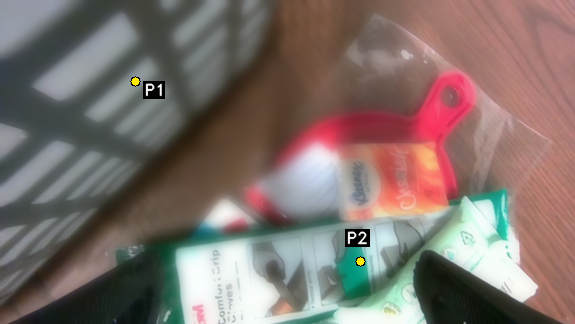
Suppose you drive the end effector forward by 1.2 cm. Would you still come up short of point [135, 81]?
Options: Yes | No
Yes
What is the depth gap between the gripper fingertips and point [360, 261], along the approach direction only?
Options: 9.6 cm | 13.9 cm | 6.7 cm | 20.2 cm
9.6 cm
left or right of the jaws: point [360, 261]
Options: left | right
right
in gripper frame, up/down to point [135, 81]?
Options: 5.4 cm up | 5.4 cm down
5.4 cm up
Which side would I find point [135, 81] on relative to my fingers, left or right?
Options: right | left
left
